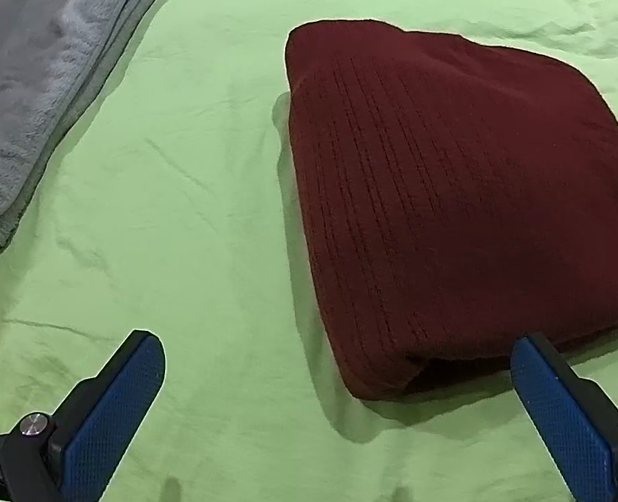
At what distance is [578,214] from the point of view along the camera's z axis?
7.40 inches

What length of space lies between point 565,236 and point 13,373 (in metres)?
0.354

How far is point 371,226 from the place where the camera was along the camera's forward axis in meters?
0.191

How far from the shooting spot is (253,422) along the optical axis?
215mm

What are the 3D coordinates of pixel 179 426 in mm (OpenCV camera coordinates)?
(-74, 100, 218)

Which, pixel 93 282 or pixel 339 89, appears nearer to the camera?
pixel 339 89

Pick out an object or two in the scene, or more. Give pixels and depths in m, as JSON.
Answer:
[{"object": "folded grey towel", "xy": [6, 111], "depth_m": 0.320}, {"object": "green bed sheet", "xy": [182, 177], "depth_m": 0.310}, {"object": "dark red knitted garment", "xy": [468, 198], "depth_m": 0.191}]

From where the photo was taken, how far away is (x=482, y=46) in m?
0.286

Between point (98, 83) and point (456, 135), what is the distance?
1.205 feet

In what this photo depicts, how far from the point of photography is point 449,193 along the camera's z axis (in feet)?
0.633

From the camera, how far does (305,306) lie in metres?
0.248

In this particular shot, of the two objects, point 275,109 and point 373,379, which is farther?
point 275,109

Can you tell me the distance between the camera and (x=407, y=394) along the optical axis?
211 mm

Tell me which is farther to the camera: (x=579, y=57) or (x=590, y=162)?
(x=579, y=57)

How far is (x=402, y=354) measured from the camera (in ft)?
0.544

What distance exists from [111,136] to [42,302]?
0.534 ft

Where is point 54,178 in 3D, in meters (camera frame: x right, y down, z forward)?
(-0.229, -0.060, 0.324)

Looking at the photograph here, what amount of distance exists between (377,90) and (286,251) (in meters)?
0.114
